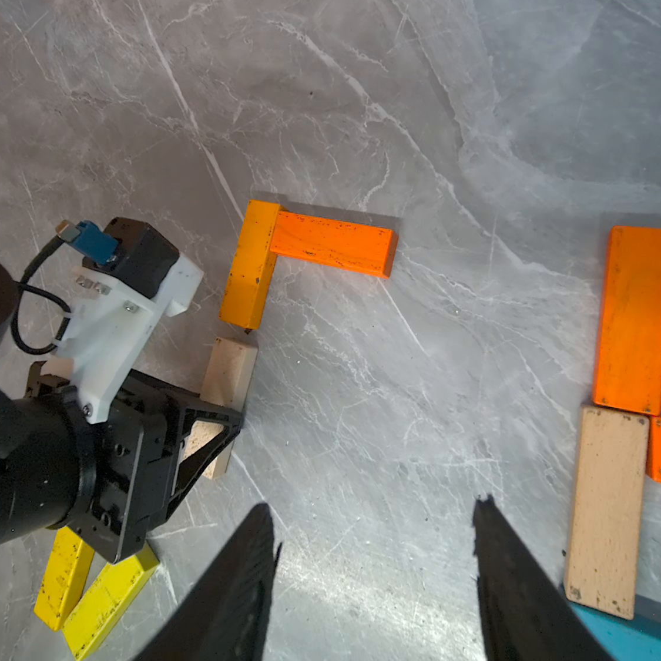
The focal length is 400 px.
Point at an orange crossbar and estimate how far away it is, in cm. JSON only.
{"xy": [334, 243], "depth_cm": 27.3}
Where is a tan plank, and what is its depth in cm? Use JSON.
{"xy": [600, 579], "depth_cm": 19.4}
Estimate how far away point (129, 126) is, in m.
0.380
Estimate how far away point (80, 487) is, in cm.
19.1
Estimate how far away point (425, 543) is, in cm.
23.8
